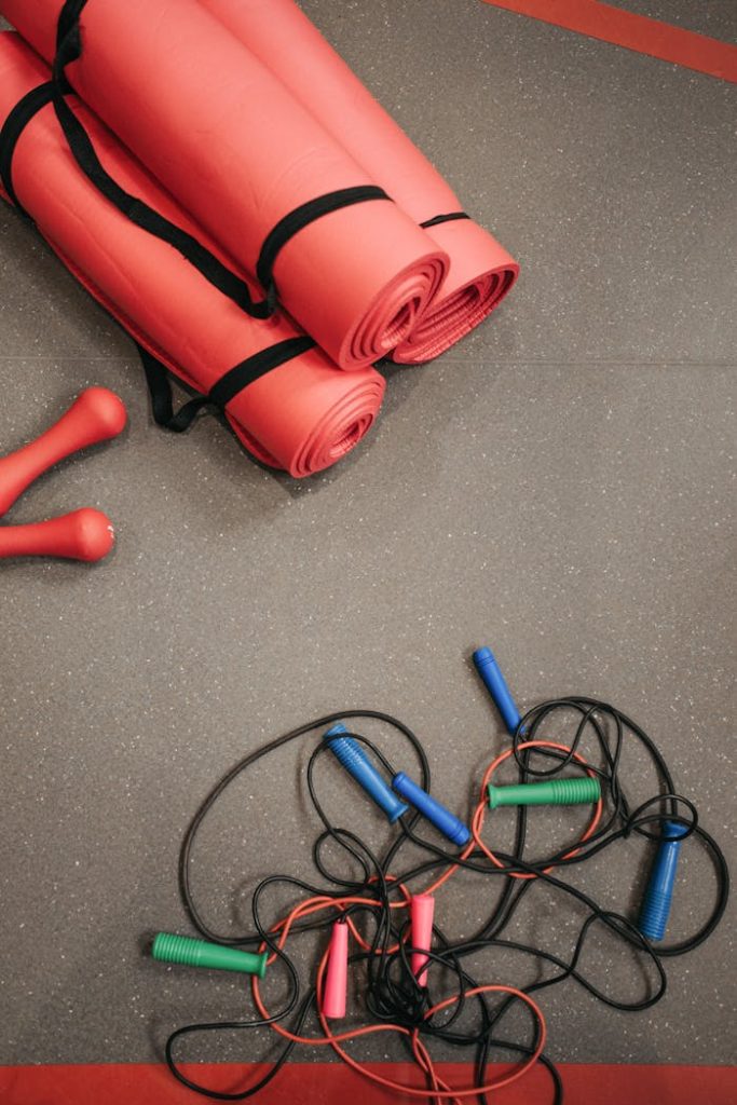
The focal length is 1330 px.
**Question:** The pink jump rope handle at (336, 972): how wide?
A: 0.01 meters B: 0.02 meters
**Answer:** B

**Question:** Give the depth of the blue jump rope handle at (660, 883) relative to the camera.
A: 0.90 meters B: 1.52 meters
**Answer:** B

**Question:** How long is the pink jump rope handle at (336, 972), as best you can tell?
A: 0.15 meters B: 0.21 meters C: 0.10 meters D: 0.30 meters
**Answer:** C

